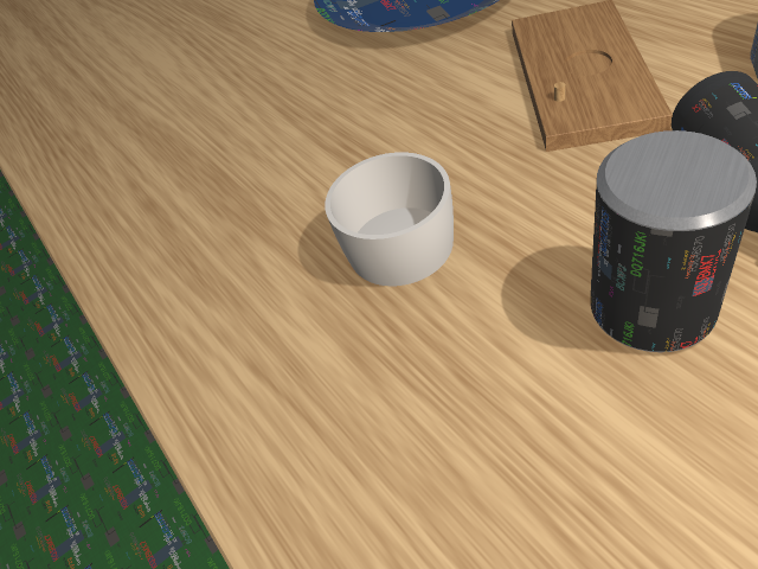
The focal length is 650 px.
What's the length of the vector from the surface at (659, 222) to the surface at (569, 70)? 30 cm.
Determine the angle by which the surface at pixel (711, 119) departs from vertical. 45°.
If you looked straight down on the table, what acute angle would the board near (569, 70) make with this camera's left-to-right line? 90°.
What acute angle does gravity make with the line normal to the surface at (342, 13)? 24°.
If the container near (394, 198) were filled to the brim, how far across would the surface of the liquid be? 8 cm.
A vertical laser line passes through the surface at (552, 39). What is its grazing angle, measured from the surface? 90°.
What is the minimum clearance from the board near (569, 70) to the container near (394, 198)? 10 cm.
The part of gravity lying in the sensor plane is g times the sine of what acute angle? 42°.
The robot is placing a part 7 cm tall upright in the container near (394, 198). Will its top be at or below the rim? No.
